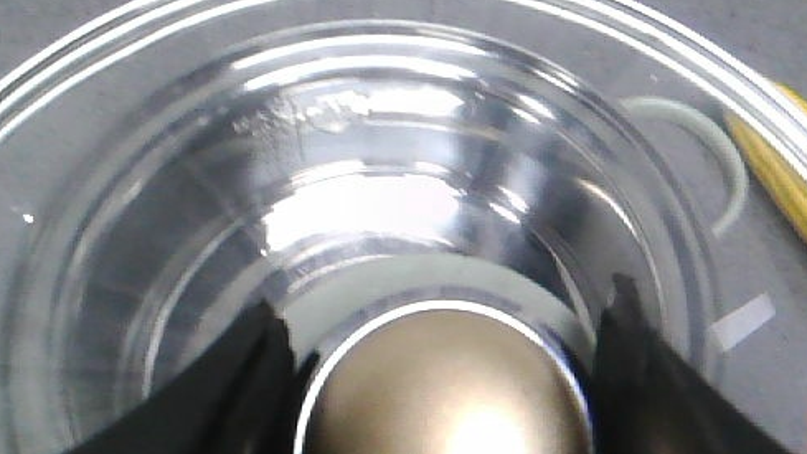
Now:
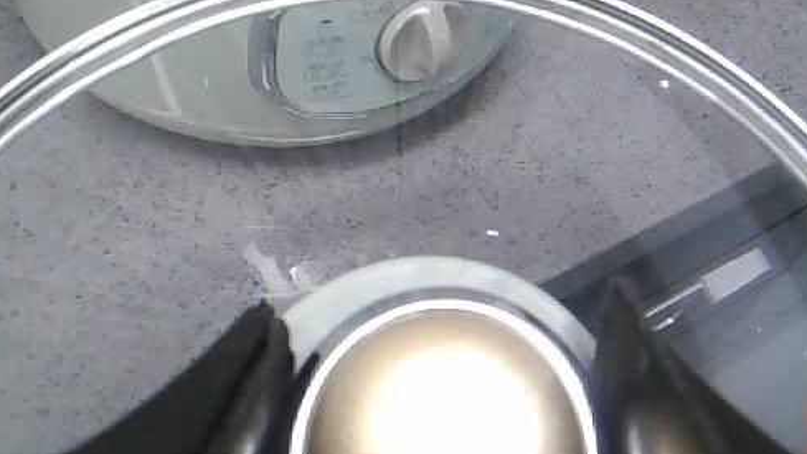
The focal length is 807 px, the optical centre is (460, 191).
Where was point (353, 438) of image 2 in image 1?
moved
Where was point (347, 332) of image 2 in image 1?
moved
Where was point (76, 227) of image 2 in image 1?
out of view
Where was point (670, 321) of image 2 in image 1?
out of view
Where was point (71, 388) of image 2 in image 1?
out of view
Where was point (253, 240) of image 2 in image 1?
out of view
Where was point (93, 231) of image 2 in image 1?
out of view
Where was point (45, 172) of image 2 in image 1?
out of view
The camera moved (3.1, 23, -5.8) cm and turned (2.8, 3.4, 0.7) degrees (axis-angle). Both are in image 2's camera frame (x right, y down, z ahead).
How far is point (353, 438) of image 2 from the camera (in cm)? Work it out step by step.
Same point in image 1: it moved, so can't triangulate
Depth ≈ 10.4 cm
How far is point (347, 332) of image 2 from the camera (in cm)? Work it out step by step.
Same point in image 1: it moved, so can't triangulate
Depth ≈ 10.9 cm
